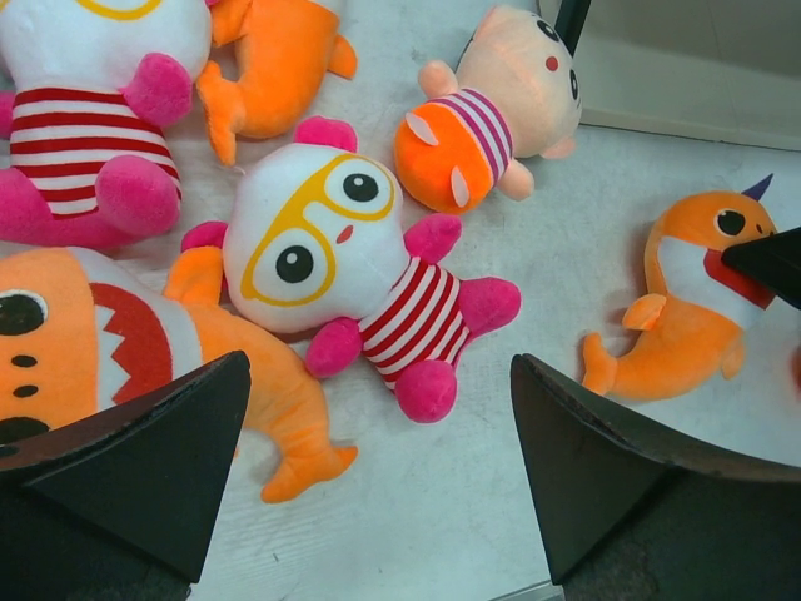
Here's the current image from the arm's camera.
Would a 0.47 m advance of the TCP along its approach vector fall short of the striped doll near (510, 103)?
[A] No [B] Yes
[A] No

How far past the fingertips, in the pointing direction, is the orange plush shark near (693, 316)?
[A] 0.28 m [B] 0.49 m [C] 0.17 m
[C] 0.17 m

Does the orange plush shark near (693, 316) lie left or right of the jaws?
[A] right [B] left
[A] right

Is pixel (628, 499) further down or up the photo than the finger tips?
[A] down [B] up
[A] down

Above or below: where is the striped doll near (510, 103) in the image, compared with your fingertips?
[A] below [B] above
[B] above

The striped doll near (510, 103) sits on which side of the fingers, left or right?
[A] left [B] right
[B] right

